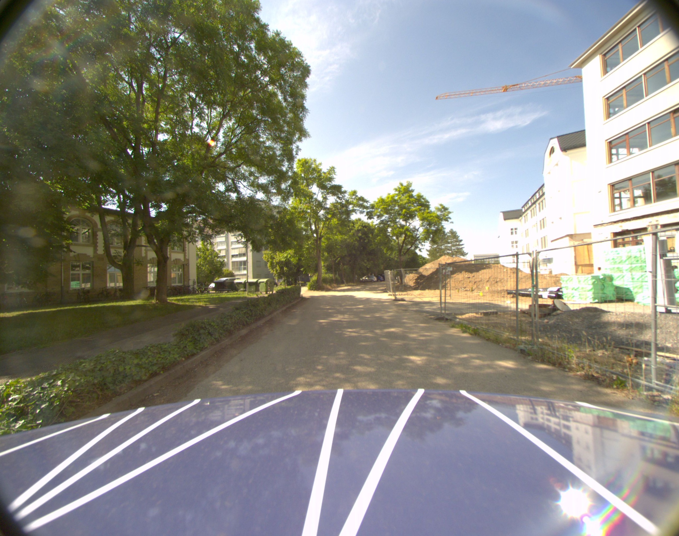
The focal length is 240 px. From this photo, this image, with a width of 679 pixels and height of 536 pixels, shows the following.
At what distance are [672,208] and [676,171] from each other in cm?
259

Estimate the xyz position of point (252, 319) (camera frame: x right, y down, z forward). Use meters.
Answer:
(-2.80, 1.54, 7.51)

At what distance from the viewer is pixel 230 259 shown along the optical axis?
2184 inches

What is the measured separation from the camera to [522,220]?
68.2 metres

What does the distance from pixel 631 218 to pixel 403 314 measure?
22.8m

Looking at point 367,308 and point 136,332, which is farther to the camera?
point 367,308

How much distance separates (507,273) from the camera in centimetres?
1978

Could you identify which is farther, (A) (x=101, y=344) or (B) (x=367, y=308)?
(B) (x=367, y=308)

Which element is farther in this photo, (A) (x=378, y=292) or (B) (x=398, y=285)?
(B) (x=398, y=285)

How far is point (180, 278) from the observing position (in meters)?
26.0

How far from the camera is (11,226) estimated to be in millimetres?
8190

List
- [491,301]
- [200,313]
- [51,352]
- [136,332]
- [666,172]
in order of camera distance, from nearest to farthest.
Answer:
[51,352] < [136,332] < [200,313] < [491,301] < [666,172]

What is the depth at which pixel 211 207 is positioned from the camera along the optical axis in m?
6.44

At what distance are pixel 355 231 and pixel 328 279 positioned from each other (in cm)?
978

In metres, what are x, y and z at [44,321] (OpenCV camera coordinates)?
(-11.16, 1.92, 9.00)

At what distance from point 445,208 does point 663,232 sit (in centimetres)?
1507

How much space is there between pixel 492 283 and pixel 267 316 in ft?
61.8

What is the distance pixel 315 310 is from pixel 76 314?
34.1 ft

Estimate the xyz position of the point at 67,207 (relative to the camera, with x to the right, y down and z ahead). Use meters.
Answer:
(-5.33, -1.23, 4.64)

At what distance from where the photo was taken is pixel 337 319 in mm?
9526

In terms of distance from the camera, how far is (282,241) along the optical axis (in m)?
11.2

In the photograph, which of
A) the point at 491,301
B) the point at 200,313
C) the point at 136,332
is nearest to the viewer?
the point at 136,332

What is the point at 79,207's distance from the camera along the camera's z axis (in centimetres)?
488
